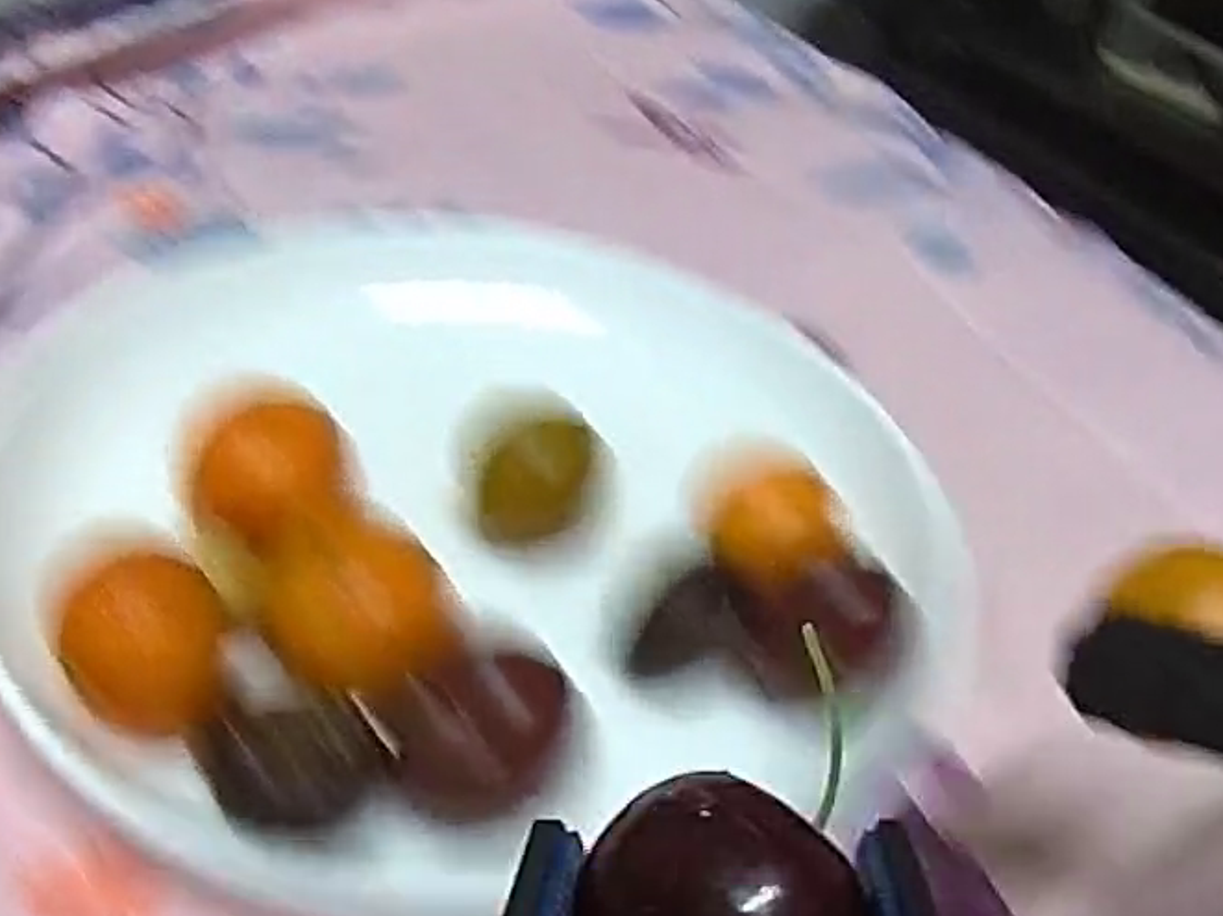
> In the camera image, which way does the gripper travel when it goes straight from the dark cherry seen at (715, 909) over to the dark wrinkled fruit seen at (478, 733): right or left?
left
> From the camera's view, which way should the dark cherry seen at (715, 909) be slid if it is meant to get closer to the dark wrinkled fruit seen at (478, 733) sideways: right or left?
left
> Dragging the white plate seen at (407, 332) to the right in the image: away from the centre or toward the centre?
toward the centre
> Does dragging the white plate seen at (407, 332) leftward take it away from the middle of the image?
yes
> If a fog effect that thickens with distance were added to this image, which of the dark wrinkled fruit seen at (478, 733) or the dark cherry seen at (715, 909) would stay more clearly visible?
the dark cherry
